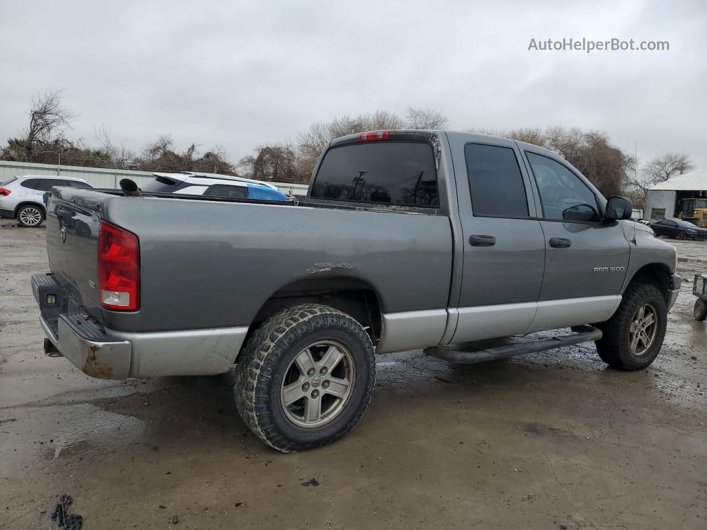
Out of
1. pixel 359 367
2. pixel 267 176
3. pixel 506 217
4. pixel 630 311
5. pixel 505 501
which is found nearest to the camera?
pixel 505 501

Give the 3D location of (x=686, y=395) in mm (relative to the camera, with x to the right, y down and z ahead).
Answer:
(2819, 1100, 4520)

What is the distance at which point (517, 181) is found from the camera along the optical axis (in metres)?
4.06

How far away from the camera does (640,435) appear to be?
3.65 meters

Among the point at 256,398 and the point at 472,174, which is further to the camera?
the point at 472,174

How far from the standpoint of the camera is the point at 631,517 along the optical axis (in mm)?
2672

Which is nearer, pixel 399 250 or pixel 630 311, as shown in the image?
pixel 399 250

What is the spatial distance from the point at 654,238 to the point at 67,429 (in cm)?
516

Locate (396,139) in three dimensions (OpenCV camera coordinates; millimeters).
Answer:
(323, -936, 3980)

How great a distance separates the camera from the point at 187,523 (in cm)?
244

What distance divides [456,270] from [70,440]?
2584mm

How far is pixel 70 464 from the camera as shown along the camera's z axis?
289 cm

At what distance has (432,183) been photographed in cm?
371

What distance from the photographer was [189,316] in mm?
2691

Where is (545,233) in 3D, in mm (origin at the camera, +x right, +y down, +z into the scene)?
(1462, -241, 4059)

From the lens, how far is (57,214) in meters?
3.45

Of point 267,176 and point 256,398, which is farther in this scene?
point 267,176

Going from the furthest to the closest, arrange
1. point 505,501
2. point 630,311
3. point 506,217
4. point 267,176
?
point 267,176 → point 630,311 → point 506,217 → point 505,501

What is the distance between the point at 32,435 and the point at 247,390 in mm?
1396

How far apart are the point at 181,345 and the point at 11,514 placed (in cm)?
103

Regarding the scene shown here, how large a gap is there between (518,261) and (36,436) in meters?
3.31

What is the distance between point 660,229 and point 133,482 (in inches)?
1478

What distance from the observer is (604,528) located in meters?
2.56
